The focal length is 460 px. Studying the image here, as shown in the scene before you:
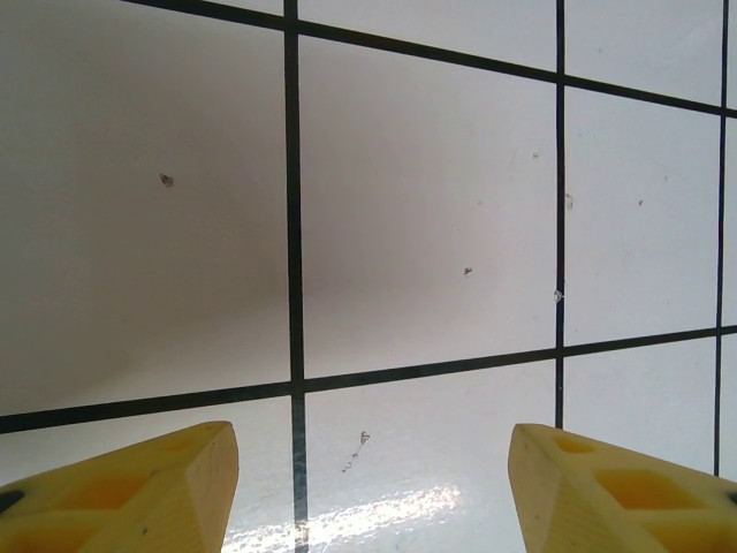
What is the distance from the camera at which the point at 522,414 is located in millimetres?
162

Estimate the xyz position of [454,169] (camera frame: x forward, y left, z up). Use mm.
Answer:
(146, -28, 35)

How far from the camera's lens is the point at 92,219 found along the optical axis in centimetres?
10.6

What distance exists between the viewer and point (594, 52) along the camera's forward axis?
0.170 meters

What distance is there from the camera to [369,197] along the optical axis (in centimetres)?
13.5

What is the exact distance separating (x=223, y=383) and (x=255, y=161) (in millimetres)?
59

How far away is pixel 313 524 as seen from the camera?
13.2 cm

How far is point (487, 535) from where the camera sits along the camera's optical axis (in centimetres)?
15.8

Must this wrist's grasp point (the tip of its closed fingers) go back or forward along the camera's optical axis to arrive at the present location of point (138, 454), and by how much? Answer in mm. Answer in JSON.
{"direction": "back", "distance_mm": 18}

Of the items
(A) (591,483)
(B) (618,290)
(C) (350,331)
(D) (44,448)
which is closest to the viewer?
(A) (591,483)

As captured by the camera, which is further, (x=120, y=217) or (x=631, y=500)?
(x=120, y=217)

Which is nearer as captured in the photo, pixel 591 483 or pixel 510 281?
pixel 591 483

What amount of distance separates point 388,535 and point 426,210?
0.102 metres

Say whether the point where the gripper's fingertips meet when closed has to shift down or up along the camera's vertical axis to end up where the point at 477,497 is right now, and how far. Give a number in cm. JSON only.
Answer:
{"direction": "down", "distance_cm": 4.0}

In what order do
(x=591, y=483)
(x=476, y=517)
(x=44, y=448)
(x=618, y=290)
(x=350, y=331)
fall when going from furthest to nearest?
(x=618, y=290) > (x=476, y=517) > (x=350, y=331) > (x=44, y=448) > (x=591, y=483)

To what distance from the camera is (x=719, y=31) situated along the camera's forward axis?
0.199 meters

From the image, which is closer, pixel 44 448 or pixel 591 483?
pixel 591 483

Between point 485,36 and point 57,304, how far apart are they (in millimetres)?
147

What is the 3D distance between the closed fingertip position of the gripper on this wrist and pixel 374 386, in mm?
44

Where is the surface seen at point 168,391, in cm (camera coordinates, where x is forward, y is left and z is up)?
(11.5, 5.0, -2.8)

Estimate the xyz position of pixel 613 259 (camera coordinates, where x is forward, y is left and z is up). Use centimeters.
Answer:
(17.8, -9.7, 0.8)

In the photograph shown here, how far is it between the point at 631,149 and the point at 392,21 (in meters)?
0.110

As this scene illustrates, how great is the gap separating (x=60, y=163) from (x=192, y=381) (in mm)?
60

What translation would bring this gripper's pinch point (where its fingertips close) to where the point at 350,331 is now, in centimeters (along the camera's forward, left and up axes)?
(4.0, 0.6, 1.9)

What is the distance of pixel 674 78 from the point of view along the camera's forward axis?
0.189 metres

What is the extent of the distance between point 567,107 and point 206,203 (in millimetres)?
132

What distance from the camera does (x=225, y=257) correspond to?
11.9 centimetres
